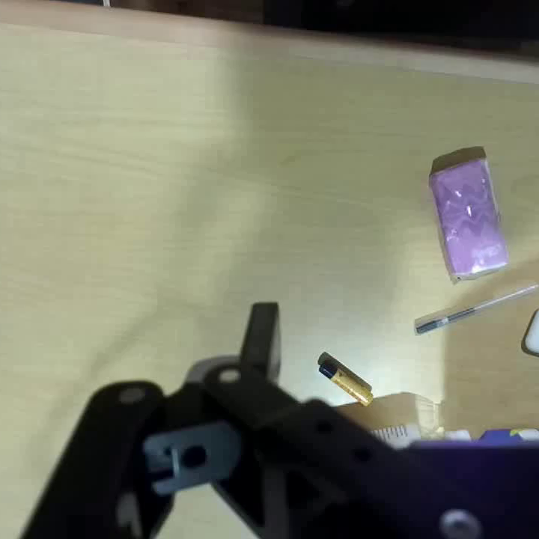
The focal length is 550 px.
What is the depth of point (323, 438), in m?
0.089
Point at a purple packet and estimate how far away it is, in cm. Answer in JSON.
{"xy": [469, 218], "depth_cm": 54.8}
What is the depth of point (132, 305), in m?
0.586
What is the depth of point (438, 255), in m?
0.580
